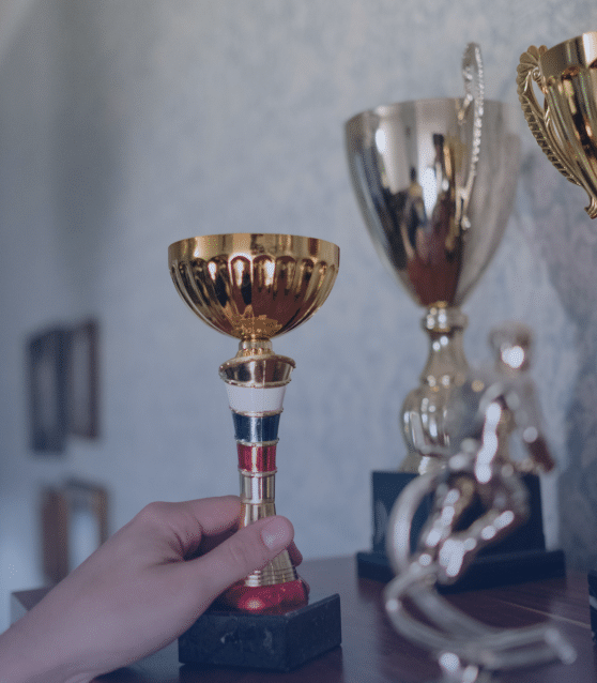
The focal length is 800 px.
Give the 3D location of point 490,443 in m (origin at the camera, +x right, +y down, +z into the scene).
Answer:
(0.09, 0.05, 0.36)

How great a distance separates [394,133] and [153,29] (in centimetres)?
120

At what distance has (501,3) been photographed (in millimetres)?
905

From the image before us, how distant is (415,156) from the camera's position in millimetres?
749

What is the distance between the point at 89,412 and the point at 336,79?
1.33 metres

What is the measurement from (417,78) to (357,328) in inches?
14.1

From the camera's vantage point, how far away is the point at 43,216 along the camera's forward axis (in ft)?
8.76

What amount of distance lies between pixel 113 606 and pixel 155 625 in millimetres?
28

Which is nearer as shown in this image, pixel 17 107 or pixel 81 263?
pixel 81 263

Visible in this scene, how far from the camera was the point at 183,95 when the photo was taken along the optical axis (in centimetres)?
164

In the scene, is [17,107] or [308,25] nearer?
[308,25]

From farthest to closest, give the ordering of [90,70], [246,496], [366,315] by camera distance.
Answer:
[90,70] → [366,315] → [246,496]

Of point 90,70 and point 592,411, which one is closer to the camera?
point 592,411

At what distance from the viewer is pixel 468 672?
0.35m

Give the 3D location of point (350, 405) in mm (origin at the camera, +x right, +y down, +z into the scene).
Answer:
(78, 96, 1203)

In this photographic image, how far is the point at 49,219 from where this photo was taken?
261cm

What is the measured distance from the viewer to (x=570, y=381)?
807mm

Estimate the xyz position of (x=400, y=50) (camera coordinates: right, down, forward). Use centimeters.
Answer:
(14, -39, 108)

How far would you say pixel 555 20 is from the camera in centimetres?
83

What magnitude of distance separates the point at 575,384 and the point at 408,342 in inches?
12.1

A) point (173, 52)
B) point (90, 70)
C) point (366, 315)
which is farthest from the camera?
point (90, 70)

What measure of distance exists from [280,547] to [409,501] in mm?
162

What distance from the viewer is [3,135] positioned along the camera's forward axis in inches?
122
